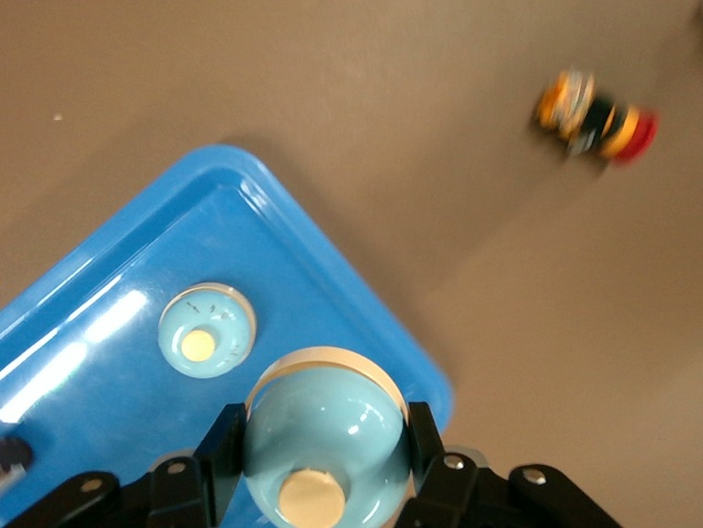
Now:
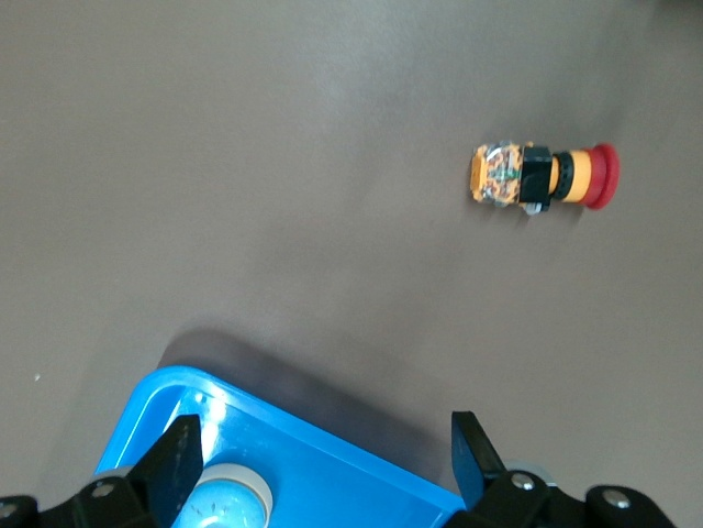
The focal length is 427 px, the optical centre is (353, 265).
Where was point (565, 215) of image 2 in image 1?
[592, 166]
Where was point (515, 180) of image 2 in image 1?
[582, 112]
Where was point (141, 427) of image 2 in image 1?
[170, 198]
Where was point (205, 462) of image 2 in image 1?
[202, 275]
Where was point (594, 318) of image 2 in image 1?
[582, 263]
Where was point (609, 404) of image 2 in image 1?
[567, 342]
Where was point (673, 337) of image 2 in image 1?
[629, 301]
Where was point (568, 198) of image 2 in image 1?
[610, 144]
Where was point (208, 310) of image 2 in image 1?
[274, 122]
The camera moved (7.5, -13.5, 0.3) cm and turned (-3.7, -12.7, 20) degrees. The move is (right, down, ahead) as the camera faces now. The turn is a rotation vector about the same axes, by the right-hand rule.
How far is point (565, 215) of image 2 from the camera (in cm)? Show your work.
In image 1: (592, 166)
Lens distortion: small
Corrected for the turn = (592, 166) rotated by (3.7, 12.7, -20) degrees = (676, 9)
Shift in y = 9 − 215 = -206 px
Pixels from centre = 9 − 265 = -256 px
Depth = (focal length × move down − pixels from centre × move ahead) / shift = (427 × (-13.5) − (-256) × 0.3) / (-206) = (-5764.5 − (-76.8)) / (-206) = -5687.7 / (-206) = 27.6 cm
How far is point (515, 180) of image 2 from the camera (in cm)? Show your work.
In image 1: (582, 112)
Lens distortion: small
Corrected for the turn = (582, 112) rotated by (3.7, 12.7, -20) degrees = (642, -46)
Shift in y = -46 − 180 = -226 px
Pixels from centre = -46 − 265 = -311 px
Depth = (focal length × move down − pixels from centre × move ahead) / shift = (427 × (-13.5) − (-311) × 0.3) / (-226) = (-5764.5 − (-93.3)) / (-226) = -5671.2 / (-226) = 25.1 cm
